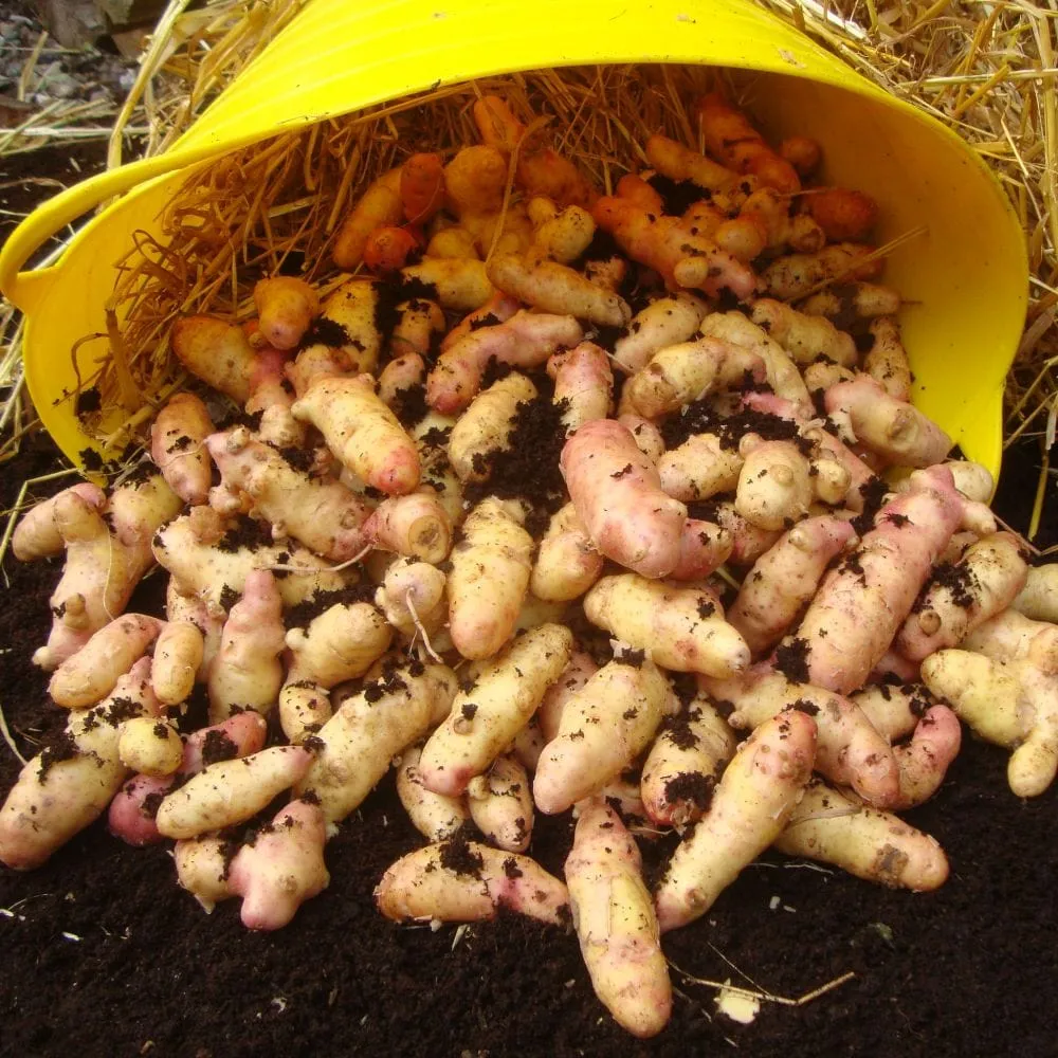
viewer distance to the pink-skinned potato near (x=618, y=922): 22.7 inches.
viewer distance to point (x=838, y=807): 24.1 inches.
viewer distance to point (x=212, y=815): 24.4 inches.
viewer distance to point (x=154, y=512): 29.2 inches.
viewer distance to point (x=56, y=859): 25.7 inches.
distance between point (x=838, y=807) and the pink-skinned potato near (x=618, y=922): 3.9 inches.
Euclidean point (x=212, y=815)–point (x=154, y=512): 6.9 inches.
